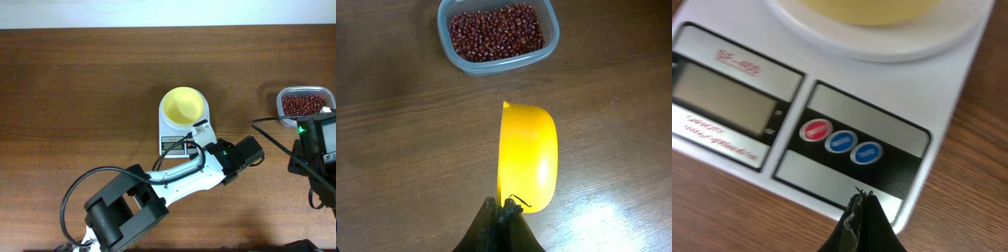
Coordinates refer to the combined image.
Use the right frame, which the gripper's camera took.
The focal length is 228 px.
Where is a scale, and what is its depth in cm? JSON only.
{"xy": [939, 83], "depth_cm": 12.4}
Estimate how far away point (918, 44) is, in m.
0.113
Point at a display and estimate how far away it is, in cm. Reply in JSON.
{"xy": [724, 98], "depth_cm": 11.5}
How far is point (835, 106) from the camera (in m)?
0.118
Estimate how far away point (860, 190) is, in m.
0.117
